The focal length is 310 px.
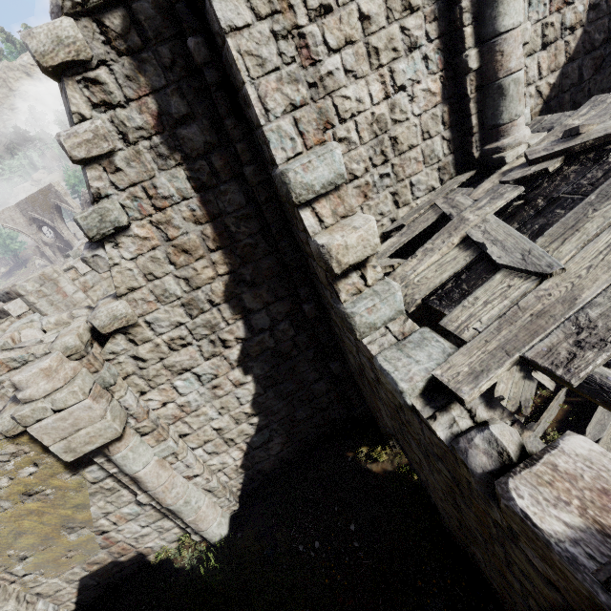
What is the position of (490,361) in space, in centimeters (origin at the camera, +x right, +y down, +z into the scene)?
(188, 57, 312)

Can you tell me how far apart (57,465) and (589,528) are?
8024 mm

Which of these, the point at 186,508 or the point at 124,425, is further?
the point at 186,508

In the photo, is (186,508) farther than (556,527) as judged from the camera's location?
Yes

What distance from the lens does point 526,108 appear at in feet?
19.5

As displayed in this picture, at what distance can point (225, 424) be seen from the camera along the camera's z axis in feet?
22.6

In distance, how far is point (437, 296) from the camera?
418 cm

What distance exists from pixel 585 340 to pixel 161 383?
641 centimetres

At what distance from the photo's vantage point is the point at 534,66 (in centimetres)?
598

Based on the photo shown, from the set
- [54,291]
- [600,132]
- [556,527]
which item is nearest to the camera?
[556,527]

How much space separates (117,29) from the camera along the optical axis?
3992 millimetres

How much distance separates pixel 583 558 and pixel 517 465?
26.9 inches

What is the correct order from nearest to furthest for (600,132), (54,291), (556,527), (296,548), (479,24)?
(556,527), (600,132), (479,24), (296,548), (54,291)

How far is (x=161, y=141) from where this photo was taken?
4582mm

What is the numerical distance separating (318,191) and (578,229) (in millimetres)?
3116

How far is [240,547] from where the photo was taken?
6891 mm

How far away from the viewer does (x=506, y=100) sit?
5426 millimetres

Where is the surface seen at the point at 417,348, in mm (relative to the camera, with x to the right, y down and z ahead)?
(1365, 528, 3717)

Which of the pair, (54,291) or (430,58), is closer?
(430,58)

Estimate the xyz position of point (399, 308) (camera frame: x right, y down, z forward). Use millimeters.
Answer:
(1313, 47, 4266)

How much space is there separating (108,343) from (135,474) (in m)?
2.71

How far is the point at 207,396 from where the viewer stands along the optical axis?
6.48m

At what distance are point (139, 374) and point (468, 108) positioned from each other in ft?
26.0
